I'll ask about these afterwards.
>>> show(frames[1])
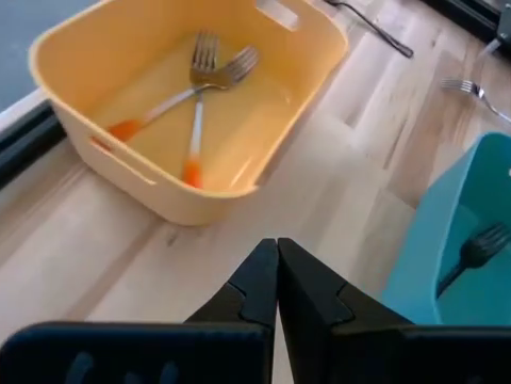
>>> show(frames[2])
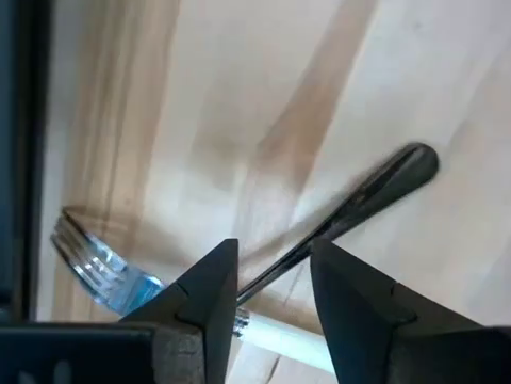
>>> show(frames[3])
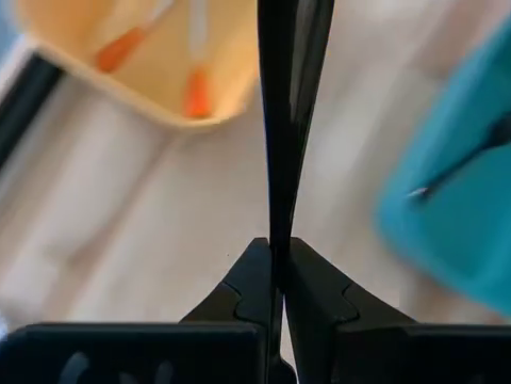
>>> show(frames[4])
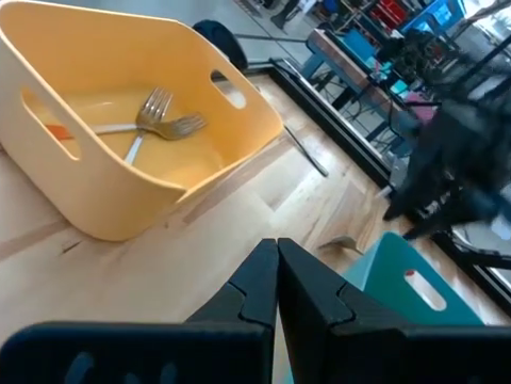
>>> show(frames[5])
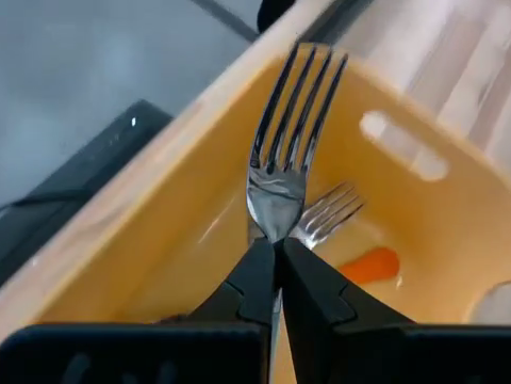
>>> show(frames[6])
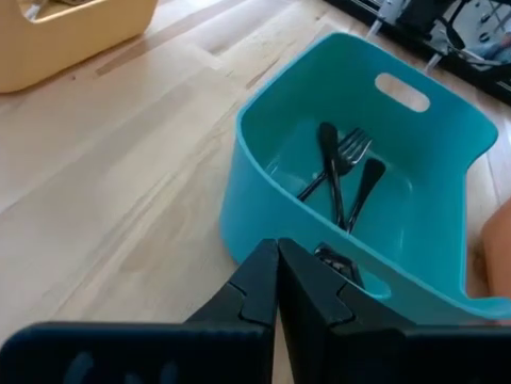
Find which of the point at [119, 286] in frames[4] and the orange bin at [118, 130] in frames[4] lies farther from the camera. the orange bin at [118, 130] in frames[4]
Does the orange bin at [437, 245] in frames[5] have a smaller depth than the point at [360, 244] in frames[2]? no
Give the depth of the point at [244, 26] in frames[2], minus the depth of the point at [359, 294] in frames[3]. 3.7 cm
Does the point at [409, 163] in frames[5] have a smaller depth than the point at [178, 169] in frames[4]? yes
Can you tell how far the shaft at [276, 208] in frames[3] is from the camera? 8.4 cm
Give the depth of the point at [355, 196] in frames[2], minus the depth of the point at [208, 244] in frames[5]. -5.7 cm
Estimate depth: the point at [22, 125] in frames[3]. 24.6 cm
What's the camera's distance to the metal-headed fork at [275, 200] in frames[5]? 10.9 cm
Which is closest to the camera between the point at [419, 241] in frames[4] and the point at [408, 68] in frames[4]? the point at [419, 241] in frames[4]
